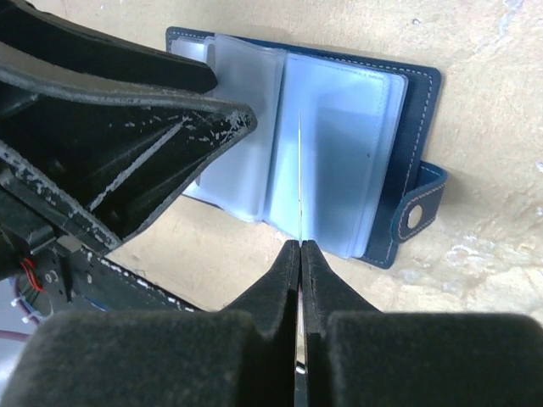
[request] I'd like to know the distance between the point at 313,38 and the point at 478,88. Report lengths in inches. Format: JSON
[reply] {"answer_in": 3.1}
[request] Which has the larger distance to the camera, the point at 122,26 or the point at 320,266? Format: JSON
[reply] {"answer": "point at 122,26"}
[request] is the point at 313,38 closer than 3.3 inches to the camera
Format: JSON
[reply] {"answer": false}
[request] Would the point at 500,91 be more than 2 inches from the camera in this shot? Format: JSON
[reply] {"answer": true}
[request] Tell me the distance from the camera to the point at 478,88. Report lengths in inches. Format: JSON
[reply] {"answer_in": 5.7}
[request] Need to know the nearer one: the point at 258,263 or the point at 427,242. Format: JSON
[reply] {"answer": "point at 427,242"}
[request] Say how far the point at 500,91 is from the point at 122,26. Report lengths in inches. Format: JSON
[reply] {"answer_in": 8.9}
